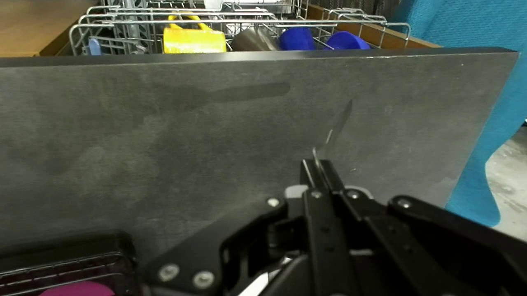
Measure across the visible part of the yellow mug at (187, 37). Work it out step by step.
Physical span ≈ 9.6 cm
Opposite edges: (163, 38), (224, 37)
Span in the image = sqrt((224 - 163)^2 + (38 - 37)^2) = 61 px
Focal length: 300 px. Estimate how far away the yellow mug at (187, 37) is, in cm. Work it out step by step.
Distance from the camera = focal length * physical span / span in the image = 300 * 9.6 / 61 = 47.2 cm
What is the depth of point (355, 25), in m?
0.603
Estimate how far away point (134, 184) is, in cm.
39.2
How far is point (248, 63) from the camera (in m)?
0.352
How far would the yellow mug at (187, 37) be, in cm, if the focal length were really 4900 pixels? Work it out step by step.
Distance from the camera = focal length * physical span / span in the image = 4900 * 9.6 / 61 = 771.1 cm
